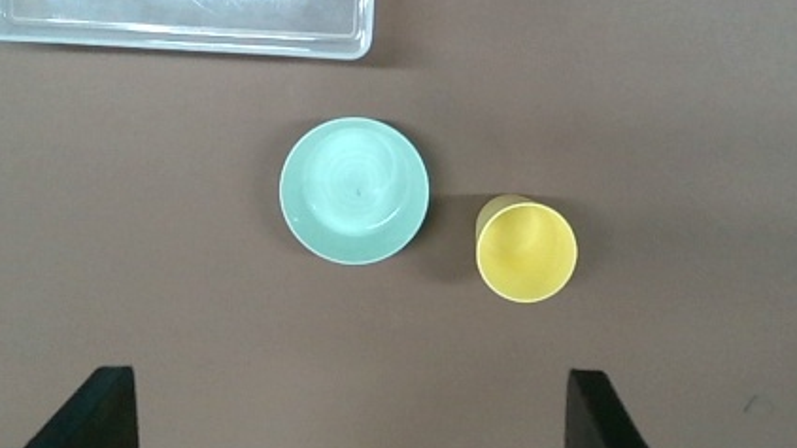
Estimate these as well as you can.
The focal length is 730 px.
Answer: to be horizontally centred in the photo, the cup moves left.
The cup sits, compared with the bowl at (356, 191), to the right in the photo.
